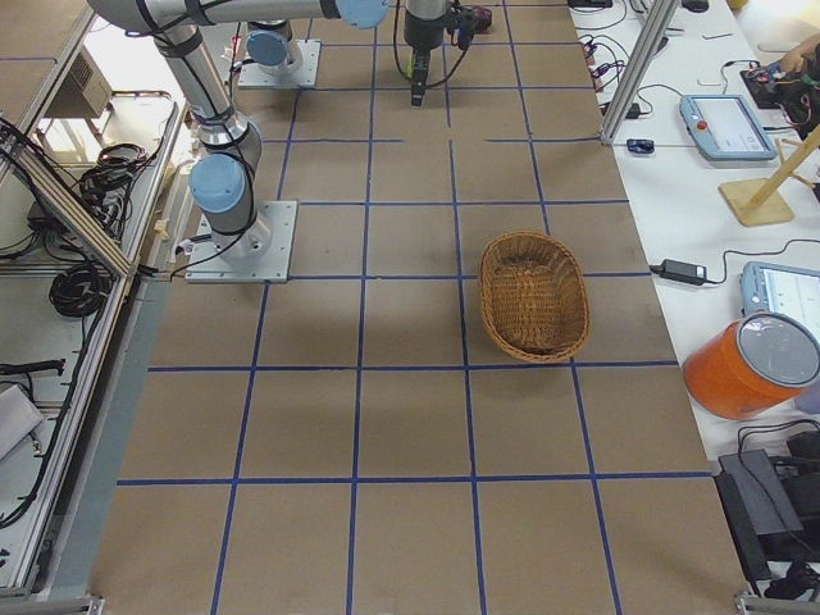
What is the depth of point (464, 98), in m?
1.513
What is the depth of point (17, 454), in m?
1.607
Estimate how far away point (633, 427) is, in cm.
99.3
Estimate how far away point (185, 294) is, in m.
1.158
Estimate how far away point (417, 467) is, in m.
0.958
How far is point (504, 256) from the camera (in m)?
1.182
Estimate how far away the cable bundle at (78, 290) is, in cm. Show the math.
Real span ~ 23.0 cm
Endpoints: (49, 290), (106, 290)
Span in pixels = 106 - 49 = 57 px
Focal length ~ 470 px
Distance = focal length * real span / span in pixels = 470 * 23.0 / 57 = 189.6 cm
